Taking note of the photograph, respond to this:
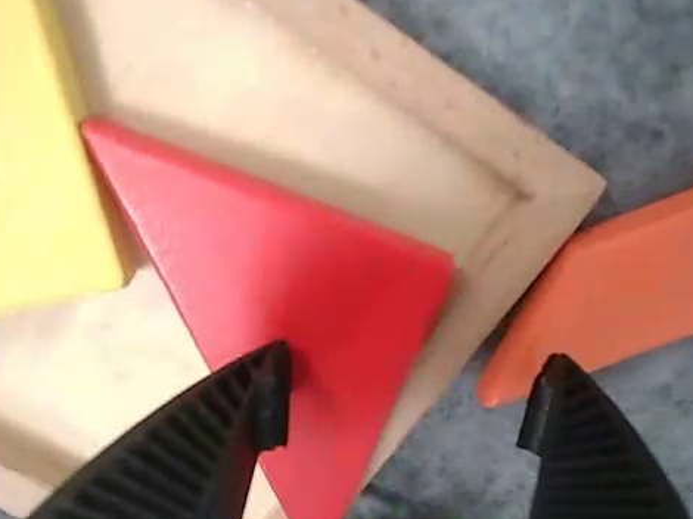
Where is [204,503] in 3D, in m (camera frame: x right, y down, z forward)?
(-0.019, 0.032, 0.087)

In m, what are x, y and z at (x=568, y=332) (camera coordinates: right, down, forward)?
(0.041, 0.014, 0.129)

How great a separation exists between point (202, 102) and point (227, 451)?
0.06 meters

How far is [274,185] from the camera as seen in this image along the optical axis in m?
0.12

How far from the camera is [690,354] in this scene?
14.1 cm

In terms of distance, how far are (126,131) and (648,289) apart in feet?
0.32

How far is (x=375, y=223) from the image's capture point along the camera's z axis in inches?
4.94

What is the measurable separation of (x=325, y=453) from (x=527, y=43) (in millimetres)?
88

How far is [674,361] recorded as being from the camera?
14.1 cm

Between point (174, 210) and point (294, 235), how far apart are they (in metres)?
0.02

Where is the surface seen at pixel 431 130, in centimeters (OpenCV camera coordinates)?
(1.5, -2.3, 12.1)

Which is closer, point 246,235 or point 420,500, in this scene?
point 246,235

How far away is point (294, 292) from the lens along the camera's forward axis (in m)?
0.13

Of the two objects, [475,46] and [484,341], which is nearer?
[475,46]

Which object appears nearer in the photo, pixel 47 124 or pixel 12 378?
pixel 47 124

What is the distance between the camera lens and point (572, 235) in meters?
0.13

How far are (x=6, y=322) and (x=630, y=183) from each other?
126mm

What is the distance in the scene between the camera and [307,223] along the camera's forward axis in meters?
0.12

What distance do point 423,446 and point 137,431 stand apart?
2.83 inches

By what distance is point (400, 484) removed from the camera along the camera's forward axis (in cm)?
15.2

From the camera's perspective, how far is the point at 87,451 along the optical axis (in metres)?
0.15
